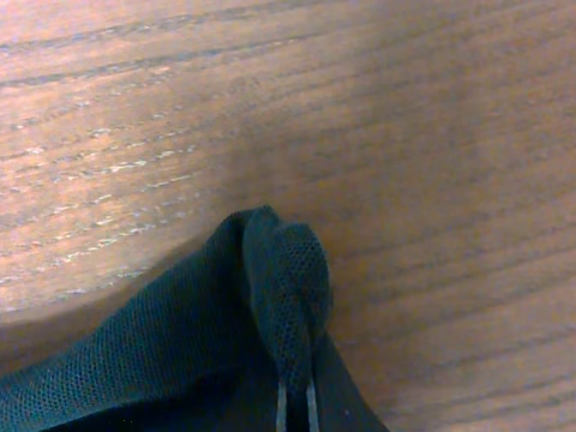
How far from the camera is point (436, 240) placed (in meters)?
0.10

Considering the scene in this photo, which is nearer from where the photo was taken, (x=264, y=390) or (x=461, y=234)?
(x=264, y=390)

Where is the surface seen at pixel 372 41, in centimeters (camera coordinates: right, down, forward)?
(2.2, -4.4, 9.8)

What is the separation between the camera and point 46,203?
0.334 ft

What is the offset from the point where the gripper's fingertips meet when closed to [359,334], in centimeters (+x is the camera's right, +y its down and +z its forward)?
(1.6, -0.5, 0.2)

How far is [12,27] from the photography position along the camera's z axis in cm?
10.4

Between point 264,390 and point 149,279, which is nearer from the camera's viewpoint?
point 264,390

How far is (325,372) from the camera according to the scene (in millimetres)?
70

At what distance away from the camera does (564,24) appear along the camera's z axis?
0.10 m

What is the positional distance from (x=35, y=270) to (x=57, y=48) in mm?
59

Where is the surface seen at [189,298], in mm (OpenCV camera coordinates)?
(-24, 20, 94)

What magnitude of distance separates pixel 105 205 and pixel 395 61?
0.08m

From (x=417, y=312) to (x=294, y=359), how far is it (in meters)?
0.04

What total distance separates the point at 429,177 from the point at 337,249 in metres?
0.03

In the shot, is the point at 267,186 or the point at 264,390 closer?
the point at 264,390

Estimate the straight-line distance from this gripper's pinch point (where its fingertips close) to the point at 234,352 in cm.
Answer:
1.4

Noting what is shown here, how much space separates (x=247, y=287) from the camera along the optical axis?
9.4 cm

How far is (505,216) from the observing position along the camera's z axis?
0.312 ft

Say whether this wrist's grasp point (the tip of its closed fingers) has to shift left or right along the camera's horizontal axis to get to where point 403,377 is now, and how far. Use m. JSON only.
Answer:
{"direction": "right", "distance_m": 0.027}

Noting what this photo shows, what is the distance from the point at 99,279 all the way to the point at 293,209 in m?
0.05

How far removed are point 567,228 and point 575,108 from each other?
30 mm

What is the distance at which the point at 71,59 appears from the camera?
0.10 meters

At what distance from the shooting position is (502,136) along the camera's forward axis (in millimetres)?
96

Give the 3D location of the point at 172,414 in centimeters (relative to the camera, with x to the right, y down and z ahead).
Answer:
(-2.9, 4.9, 9.6)
